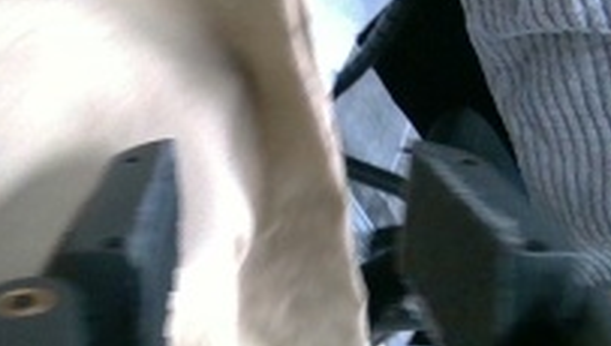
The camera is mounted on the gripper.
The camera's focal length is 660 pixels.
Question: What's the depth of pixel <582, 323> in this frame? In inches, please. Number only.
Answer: 3.0

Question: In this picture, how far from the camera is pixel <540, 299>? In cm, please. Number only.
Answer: 8.0

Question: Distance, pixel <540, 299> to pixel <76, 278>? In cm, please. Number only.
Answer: 5.3

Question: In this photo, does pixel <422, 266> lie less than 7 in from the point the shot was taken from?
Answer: yes

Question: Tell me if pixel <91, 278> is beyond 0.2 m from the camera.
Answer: no

